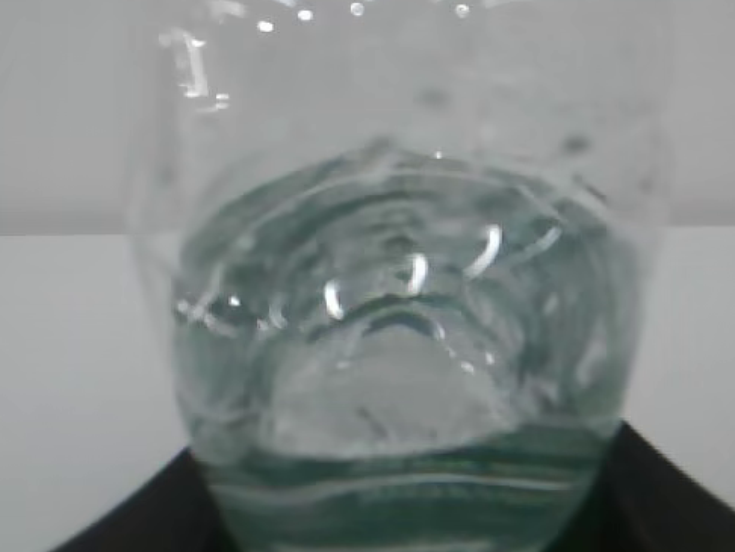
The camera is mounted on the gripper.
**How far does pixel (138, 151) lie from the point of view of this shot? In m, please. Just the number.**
0.318

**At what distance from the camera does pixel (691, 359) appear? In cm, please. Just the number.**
20.5

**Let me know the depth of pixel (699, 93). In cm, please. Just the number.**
27.1

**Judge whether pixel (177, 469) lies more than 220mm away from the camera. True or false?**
False

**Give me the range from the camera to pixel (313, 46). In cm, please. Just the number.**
28.9

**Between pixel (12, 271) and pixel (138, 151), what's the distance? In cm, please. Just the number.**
6.7

